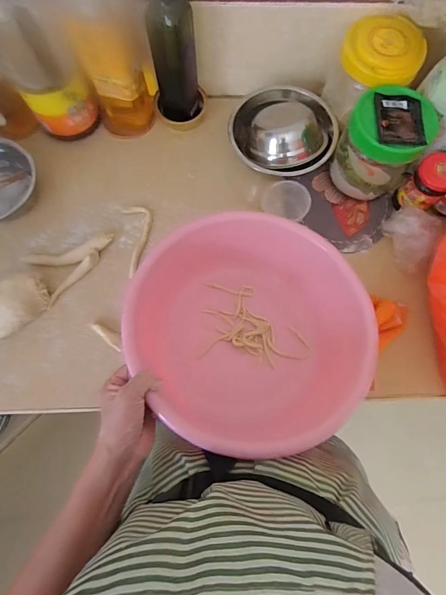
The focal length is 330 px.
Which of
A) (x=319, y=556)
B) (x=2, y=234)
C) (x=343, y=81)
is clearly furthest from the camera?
(x=2, y=234)

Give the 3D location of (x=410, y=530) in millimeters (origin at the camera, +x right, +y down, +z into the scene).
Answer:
(614, 763, 1103)

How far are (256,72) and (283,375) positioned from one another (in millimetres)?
567

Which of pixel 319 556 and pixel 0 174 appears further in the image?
pixel 0 174

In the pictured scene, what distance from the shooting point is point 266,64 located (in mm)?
619

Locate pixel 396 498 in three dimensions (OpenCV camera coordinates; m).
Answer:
(0.599, 0.688, 1.156)

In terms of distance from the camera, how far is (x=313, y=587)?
0.625ft

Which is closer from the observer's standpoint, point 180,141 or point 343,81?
point 343,81

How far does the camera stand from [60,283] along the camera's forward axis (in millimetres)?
564

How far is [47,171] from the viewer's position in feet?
2.014

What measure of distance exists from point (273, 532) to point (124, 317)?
268 millimetres

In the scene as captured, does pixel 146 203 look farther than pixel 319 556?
Yes

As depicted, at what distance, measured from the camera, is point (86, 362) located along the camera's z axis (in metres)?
0.538

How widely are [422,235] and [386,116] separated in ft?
0.605

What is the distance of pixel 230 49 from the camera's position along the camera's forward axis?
1.883ft

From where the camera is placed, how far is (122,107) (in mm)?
598

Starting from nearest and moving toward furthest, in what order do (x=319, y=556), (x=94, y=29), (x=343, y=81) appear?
(x=319, y=556)
(x=94, y=29)
(x=343, y=81)

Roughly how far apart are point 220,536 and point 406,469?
1.195m

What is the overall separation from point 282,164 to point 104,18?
34.0 cm

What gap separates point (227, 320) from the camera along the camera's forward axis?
51.9cm

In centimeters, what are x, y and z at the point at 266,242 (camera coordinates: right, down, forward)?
(6.4, -8.2, 49.0)

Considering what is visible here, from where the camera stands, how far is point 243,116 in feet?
1.858

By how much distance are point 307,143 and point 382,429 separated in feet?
3.493
